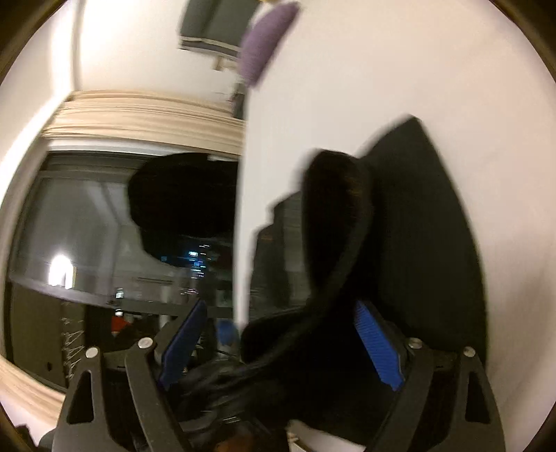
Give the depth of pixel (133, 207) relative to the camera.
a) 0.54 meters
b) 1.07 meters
b

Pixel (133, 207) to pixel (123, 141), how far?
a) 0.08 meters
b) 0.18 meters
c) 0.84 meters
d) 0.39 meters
c

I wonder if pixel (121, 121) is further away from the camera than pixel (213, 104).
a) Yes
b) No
b

